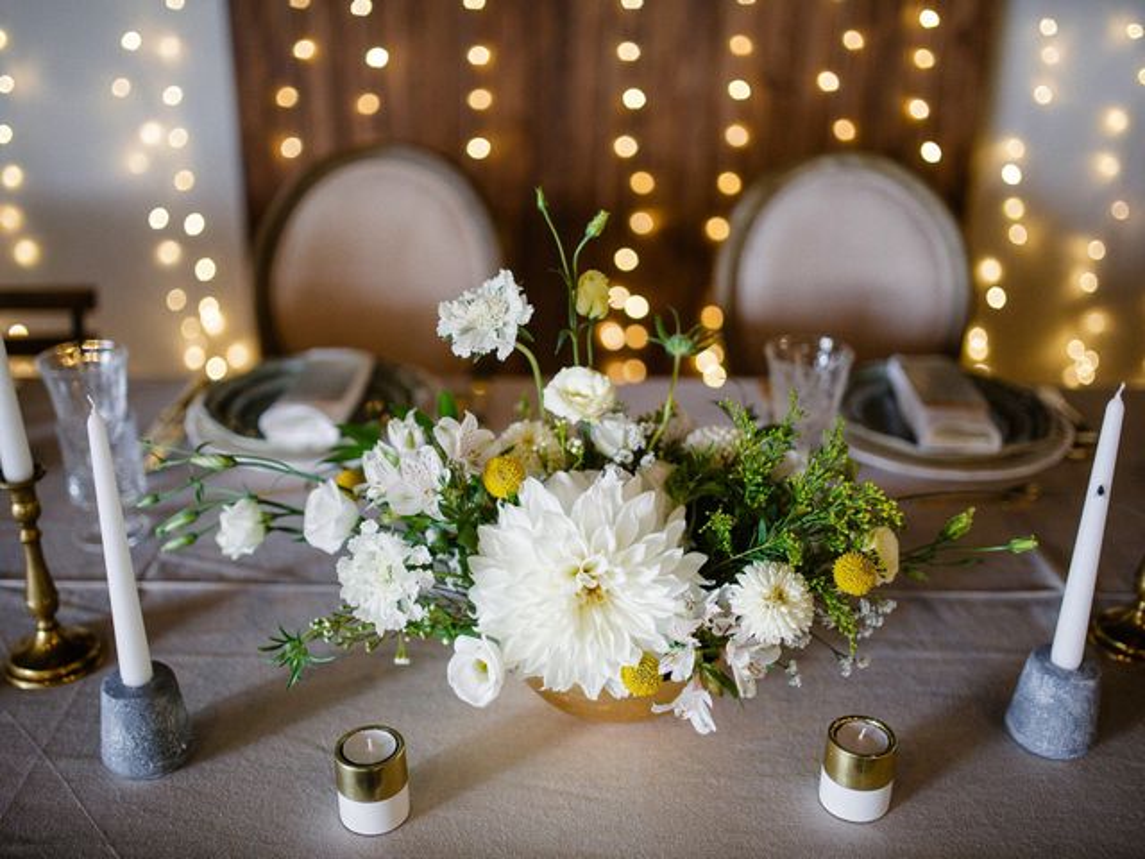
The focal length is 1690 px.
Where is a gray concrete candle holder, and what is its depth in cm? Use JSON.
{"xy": [144, 725], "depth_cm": 131.7}
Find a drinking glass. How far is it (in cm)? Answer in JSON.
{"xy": [72, 410], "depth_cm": 162.4}
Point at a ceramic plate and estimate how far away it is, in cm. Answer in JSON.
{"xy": [271, 383], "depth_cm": 188.9}
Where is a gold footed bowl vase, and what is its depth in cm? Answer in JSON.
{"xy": [607, 702], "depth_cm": 136.1}
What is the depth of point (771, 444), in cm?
128.0
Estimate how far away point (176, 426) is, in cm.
182.3
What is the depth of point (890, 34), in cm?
245.9
